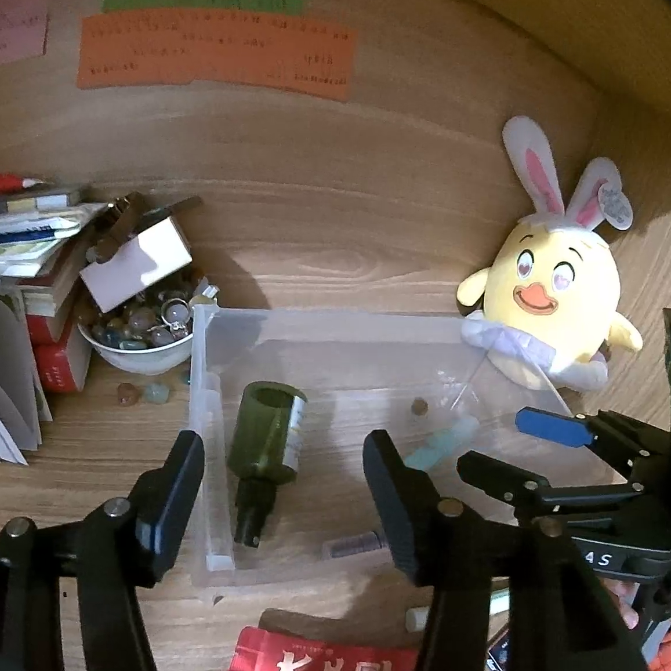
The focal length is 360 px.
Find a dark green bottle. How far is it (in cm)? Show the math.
Pixel: (267, 435)
Opposite edges: (228, 459), (297, 469)
Size in the image = √((297 − 228)² + (469 − 459)²) = 70 px
Physical size ≈ 3.8 cm
Depth = focal length × physical size ÷ size in the image = 360 × 3.8 ÷ 70 = 19.5 cm
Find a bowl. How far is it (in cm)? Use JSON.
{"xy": [151, 362], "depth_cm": 22.9}
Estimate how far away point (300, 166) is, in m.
0.27
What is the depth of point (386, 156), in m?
0.27
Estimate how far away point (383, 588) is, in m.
0.17
